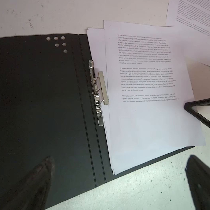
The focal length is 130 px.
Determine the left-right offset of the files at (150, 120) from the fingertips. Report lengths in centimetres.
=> From here, 7.8 centimetres right.
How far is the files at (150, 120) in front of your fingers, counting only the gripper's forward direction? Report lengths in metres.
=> I'd say 0.190 metres.
